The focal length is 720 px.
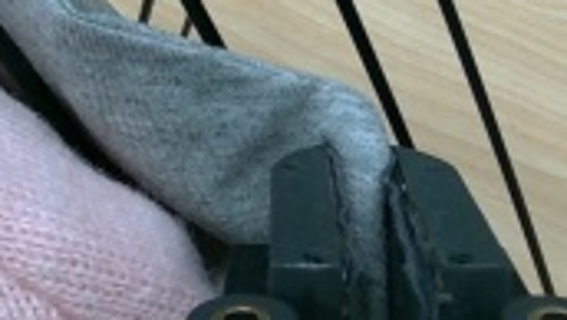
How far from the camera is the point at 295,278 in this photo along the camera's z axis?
7.7 centimetres

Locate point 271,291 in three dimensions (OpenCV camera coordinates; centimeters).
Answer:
(-0.1, 1.4, 7.8)

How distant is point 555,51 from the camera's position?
0.32m

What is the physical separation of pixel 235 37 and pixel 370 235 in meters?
0.25

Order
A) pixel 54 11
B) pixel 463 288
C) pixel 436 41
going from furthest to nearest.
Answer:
pixel 436 41, pixel 54 11, pixel 463 288

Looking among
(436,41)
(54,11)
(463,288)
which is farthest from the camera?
(436,41)

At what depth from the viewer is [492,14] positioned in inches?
13.11

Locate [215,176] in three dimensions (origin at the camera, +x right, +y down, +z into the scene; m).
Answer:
(-0.011, 0.003, 0.122)

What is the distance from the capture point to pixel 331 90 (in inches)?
4.46

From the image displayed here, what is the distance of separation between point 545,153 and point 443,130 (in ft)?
0.14

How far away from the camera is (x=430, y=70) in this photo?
0.32 metres

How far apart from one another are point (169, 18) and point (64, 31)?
24.0cm

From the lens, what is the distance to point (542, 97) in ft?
0.99

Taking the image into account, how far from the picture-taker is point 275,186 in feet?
0.31

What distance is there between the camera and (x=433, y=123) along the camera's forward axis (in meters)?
0.30

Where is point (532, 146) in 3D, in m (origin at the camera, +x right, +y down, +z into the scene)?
(0.101, -0.005, 0.288)

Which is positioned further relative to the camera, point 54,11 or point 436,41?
point 436,41

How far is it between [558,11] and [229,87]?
10.37 inches

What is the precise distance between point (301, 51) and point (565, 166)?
0.410ft

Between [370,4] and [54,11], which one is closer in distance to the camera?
[54,11]

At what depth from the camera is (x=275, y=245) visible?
0.08 metres

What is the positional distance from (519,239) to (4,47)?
0.655 ft
